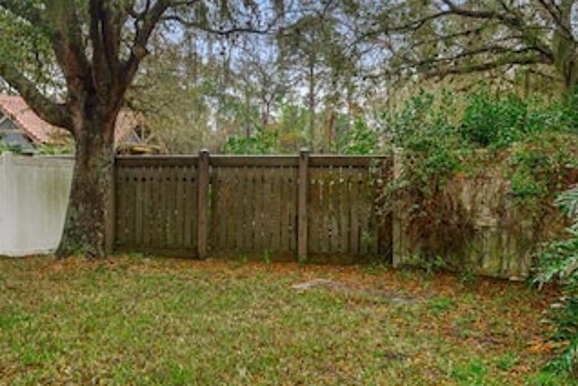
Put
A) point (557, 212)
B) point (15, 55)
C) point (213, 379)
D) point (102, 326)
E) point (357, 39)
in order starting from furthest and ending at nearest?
point (357, 39), point (15, 55), point (557, 212), point (102, 326), point (213, 379)

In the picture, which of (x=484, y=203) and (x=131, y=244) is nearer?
(x=484, y=203)

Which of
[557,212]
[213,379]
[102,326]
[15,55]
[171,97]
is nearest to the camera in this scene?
[213,379]

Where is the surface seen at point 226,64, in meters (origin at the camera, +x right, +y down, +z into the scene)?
(-0.87, -1.76, 7.31)

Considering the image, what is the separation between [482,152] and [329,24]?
8.91 feet

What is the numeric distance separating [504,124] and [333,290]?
7.79ft

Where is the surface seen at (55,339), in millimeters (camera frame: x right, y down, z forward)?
(-1412, 882, 3195)

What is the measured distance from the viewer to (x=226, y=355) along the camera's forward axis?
9.81 feet

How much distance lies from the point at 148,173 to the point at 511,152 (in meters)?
4.31

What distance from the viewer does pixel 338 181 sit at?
244 inches

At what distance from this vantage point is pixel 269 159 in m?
6.44

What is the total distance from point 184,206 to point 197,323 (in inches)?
129

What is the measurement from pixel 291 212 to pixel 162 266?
1.63 metres

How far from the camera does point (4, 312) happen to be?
149 inches

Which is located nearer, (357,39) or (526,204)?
(526,204)

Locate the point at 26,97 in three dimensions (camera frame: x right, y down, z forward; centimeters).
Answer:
(-308, -112, 617)

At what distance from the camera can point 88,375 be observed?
2.64 m

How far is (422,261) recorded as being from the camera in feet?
18.8

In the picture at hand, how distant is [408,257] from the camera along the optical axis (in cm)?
582

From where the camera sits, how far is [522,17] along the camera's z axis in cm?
705

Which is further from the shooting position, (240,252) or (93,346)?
(240,252)

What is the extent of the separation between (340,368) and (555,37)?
18.9 ft

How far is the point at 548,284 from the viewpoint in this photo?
15.9 ft
